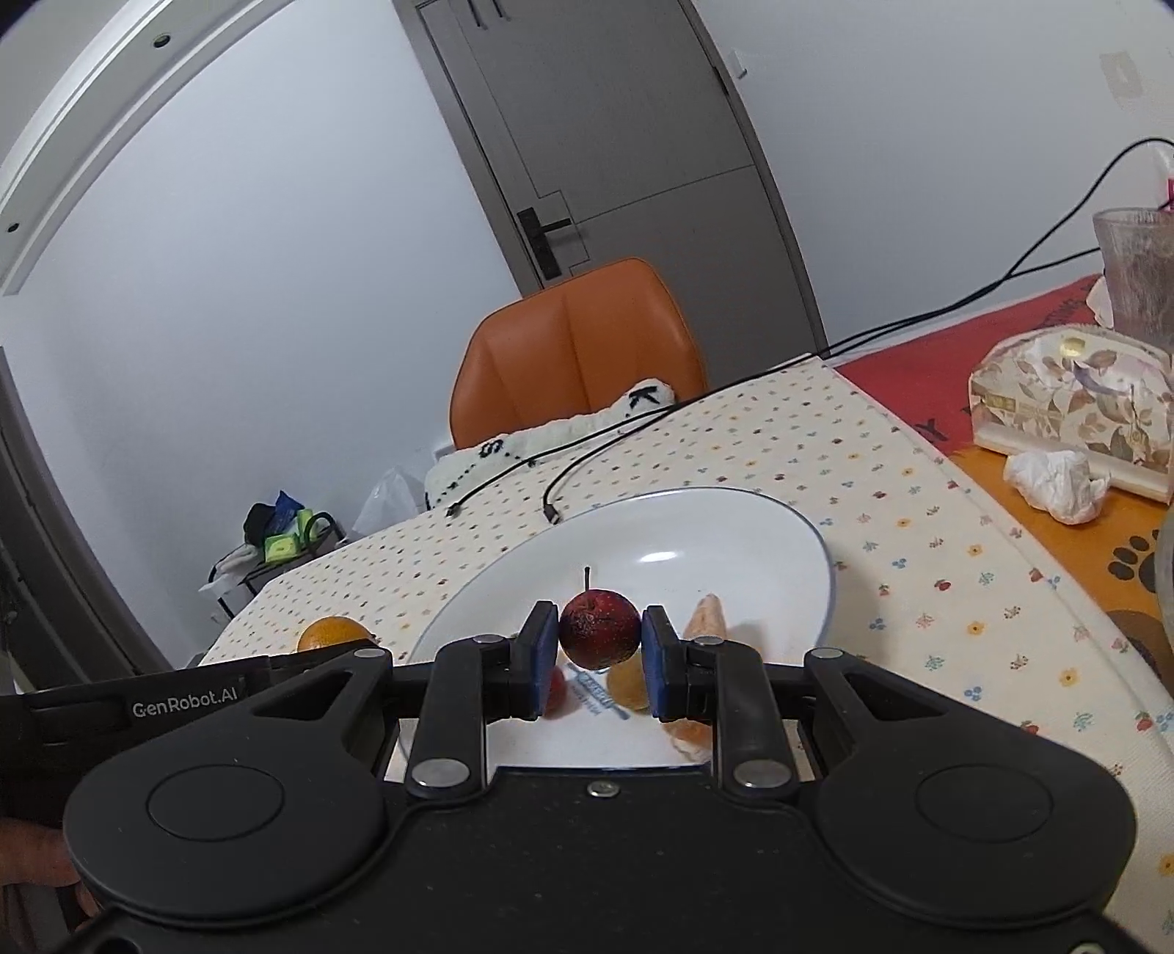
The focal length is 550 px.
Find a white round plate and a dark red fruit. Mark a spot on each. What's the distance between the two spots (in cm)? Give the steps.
White round plate: at (670, 548), depth ≈ 30.0 cm
Dark red fruit: at (596, 624), depth ≈ 13.0 cm
Gap across the image ≈ 3.8 cm
Depth gap = 30.0 − 13.0 = 17.0 cm
Straight-line distance = √(gap across the image² + depth gap²) = √(3.8² + 17.0²) = 17.4 cm
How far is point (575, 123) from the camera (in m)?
1.430
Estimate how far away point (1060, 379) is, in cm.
20.8
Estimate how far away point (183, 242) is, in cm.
146.9
